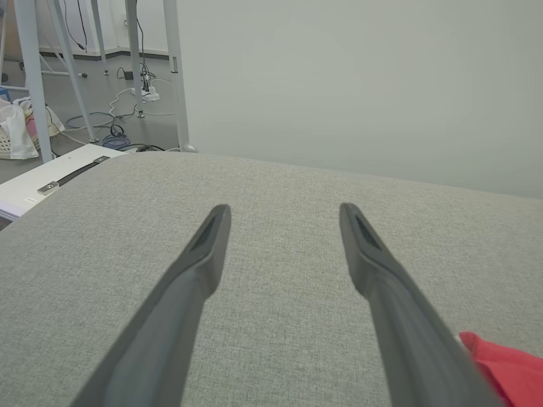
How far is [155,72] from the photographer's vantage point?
95.28 inches

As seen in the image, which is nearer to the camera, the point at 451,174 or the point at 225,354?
the point at 225,354

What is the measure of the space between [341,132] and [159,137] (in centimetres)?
105.6

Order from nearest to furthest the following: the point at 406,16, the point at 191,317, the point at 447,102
the point at 191,317
the point at 406,16
the point at 447,102

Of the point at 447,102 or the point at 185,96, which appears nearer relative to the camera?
the point at 447,102

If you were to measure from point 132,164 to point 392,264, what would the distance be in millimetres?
430

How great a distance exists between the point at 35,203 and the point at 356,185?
70.5 cm

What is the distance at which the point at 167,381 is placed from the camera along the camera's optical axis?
0.191ft

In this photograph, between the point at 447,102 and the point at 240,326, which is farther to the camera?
the point at 447,102

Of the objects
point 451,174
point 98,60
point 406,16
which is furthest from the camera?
point 98,60

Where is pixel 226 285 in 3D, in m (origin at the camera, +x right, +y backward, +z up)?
(-0.039, -0.243, -0.072)

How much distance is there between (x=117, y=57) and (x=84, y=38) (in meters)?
0.322

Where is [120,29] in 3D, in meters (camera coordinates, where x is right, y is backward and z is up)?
(-1.493, -2.612, 1.719)

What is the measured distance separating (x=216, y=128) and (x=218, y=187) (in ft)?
1.218

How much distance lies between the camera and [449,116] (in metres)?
0.559

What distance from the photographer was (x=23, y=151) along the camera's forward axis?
40.47 inches

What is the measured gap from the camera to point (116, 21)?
256.4cm

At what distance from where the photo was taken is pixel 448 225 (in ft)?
1.077

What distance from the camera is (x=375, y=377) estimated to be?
0.629 ft

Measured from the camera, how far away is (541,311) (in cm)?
23.6

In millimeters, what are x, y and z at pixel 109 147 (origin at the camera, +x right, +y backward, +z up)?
(-731, -1228, 255)

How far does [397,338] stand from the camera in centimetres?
6.3

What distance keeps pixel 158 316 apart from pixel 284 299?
18.4 cm
